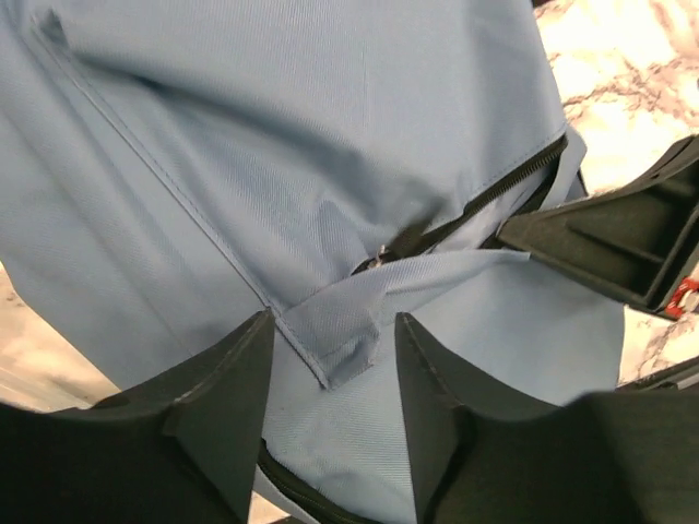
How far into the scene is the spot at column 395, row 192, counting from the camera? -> about 20.5cm
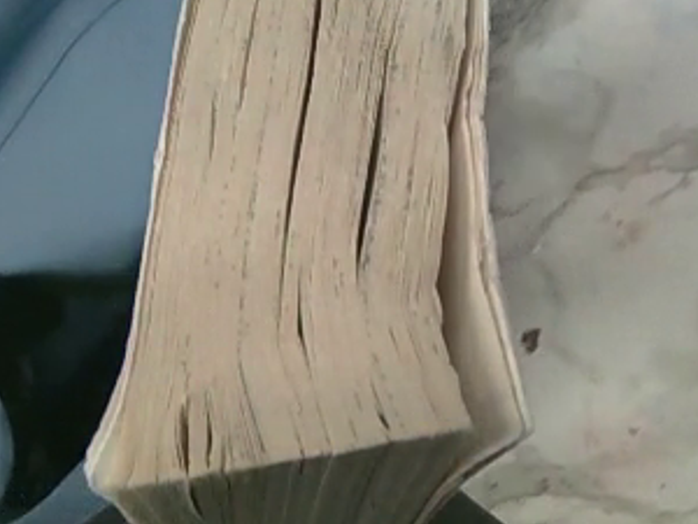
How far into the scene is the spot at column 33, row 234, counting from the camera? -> about 39.1cm
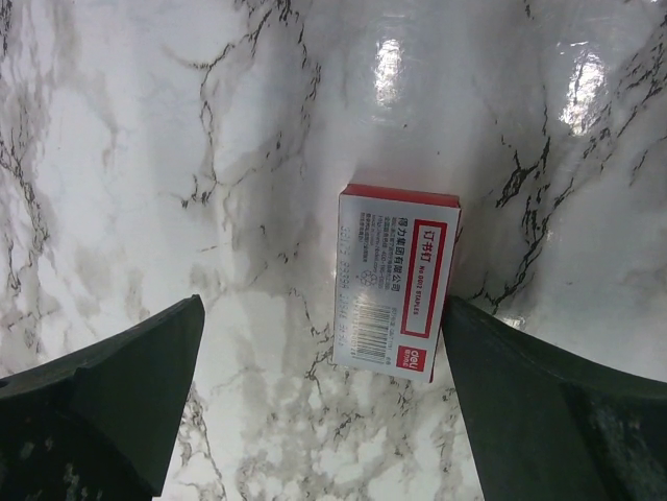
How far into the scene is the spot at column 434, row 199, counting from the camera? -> about 12.8cm
